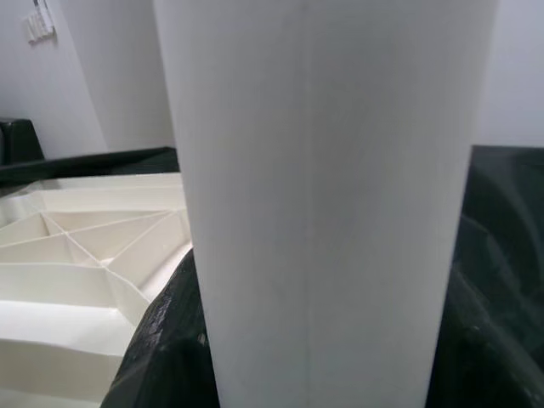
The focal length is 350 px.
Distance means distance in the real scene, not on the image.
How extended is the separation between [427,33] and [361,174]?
0.066ft

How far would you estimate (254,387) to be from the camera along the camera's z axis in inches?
2.29

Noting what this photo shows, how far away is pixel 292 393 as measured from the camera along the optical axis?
0.057m

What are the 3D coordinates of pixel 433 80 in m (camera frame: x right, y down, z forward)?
(0.022, -0.017, 0.047)

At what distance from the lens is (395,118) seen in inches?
1.92

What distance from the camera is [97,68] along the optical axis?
84.6cm

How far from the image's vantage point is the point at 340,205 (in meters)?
0.052

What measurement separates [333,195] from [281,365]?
2.9cm

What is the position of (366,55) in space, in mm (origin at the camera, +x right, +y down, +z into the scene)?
(13, -19, 46)

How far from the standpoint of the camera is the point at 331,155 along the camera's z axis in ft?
0.165

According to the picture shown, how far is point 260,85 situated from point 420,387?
0.057m

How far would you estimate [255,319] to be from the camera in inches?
2.17

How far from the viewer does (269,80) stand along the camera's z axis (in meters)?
0.049

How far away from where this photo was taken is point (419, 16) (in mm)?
43

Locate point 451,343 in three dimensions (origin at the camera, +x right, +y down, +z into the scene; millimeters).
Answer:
(31, 25, 59)
